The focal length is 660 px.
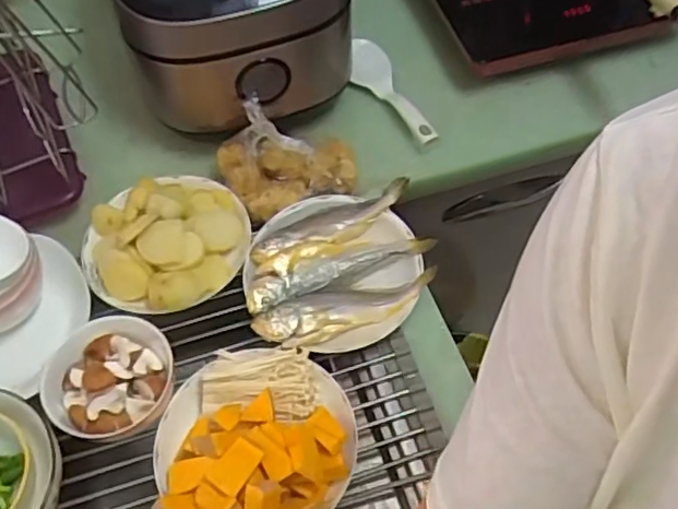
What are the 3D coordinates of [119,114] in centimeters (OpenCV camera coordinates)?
(-29.1, -18.6, 88.0)

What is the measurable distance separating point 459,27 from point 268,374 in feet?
1.85

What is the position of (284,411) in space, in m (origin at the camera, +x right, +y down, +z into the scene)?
(-0.050, 0.142, 0.598)

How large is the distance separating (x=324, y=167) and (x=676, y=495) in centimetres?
56.9

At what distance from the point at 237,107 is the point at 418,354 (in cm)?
33.9

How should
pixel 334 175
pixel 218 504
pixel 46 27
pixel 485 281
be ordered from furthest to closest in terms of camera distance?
pixel 485 281 → pixel 334 175 → pixel 46 27 → pixel 218 504

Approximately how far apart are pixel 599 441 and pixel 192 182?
57.2cm

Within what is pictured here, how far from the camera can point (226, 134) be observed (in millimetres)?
801

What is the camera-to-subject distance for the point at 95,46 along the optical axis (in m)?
0.96

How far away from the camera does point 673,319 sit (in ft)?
0.74

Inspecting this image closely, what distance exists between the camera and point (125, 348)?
0.63 meters

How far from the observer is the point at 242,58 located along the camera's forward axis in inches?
27.09

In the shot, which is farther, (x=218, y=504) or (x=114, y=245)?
(x=114, y=245)

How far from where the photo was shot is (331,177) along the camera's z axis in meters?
0.76

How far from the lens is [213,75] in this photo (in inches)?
27.55

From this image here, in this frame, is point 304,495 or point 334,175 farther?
point 334,175

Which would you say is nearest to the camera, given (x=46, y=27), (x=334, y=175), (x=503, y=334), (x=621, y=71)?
(x=503, y=334)

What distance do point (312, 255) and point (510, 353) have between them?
41.7cm

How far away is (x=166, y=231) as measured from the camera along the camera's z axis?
26.62 inches

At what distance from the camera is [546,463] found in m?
0.28

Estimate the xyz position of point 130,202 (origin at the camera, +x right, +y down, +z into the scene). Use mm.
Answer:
(-225, -56, 715)

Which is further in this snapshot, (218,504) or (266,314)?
(266,314)

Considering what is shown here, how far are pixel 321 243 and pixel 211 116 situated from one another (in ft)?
0.65
